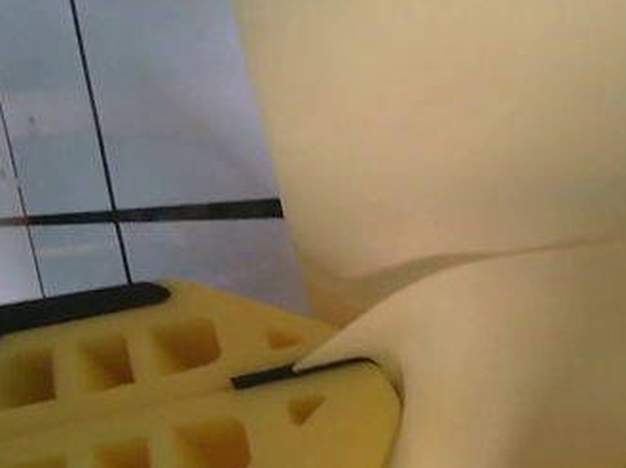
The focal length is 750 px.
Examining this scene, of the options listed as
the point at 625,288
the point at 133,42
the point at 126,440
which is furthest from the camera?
the point at 133,42

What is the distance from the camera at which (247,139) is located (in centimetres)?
15.0

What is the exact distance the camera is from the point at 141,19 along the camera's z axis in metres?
0.18

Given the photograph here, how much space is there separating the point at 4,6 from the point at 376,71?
0.649 feet

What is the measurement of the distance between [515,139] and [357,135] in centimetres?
3.2

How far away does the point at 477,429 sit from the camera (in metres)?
0.10

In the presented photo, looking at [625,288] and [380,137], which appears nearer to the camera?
[625,288]

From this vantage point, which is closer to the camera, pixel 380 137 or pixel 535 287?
pixel 535 287

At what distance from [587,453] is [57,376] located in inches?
3.05

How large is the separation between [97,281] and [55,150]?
0.147 feet

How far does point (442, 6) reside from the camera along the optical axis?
0.328 feet

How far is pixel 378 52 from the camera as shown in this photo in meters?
0.11

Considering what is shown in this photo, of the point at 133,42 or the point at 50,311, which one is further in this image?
the point at 133,42

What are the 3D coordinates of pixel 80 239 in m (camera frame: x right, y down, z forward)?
(-0.073, 0.002, 0.253)

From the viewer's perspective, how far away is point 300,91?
0.431 feet

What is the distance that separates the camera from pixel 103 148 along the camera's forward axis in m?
0.22

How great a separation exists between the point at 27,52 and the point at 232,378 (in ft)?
0.60

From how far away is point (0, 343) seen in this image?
0.12 meters

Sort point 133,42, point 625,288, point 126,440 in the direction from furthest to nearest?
point 133,42 > point 126,440 > point 625,288

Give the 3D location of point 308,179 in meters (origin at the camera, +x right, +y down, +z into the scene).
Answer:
(0.000, -0.010, 0.134)

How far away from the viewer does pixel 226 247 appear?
0.17 metres

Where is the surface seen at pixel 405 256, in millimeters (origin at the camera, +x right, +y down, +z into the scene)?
(14, 4, 116)

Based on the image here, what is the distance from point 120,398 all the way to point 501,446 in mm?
56
